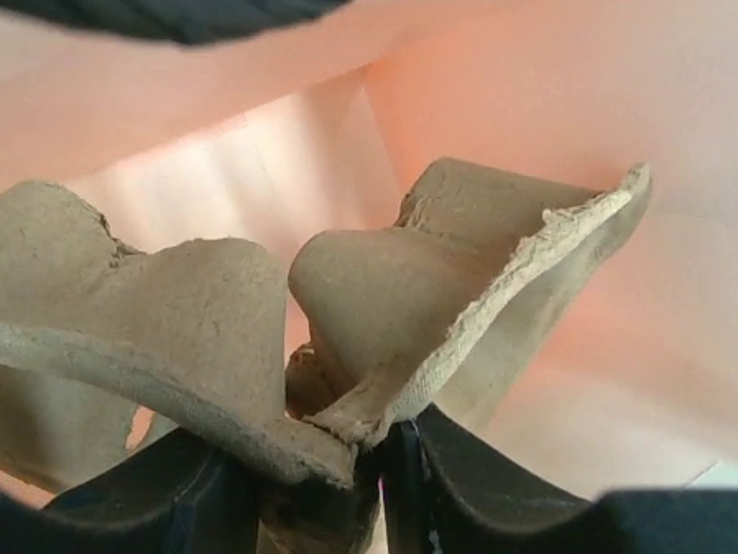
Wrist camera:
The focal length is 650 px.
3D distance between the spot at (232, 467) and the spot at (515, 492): 3.9 cm
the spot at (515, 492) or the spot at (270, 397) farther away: the spot at (270, 397)
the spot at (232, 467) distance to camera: 8.9 cm
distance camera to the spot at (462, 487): 7.5 cm
